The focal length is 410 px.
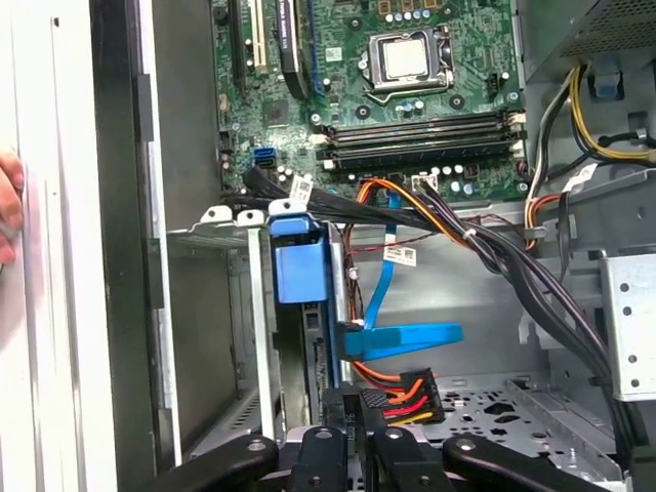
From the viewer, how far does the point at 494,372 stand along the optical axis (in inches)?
13.09

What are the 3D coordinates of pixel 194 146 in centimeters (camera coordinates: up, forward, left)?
(7.0, 26.7, 8.7)

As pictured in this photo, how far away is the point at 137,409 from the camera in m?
0.175

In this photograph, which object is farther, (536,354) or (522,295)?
(536,354)

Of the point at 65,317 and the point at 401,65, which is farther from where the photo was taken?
the point at 65,317

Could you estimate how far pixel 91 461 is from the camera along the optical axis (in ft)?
1.183

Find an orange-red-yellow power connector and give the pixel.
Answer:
(399, 394)

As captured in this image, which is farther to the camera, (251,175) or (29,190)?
(29,190)

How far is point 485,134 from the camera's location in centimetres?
31.7

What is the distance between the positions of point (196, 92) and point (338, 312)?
0.197 m

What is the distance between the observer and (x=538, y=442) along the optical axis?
8.94 inches

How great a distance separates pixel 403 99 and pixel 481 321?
0.631ft

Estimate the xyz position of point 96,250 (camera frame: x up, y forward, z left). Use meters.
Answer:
(0.001, 0.368, 0.209)

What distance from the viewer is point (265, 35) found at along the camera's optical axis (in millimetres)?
333

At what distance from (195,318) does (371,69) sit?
0.235 meters

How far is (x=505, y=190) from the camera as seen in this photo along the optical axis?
320 millimetres

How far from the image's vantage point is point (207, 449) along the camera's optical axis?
0.209m

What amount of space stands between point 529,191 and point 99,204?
11.63 inches
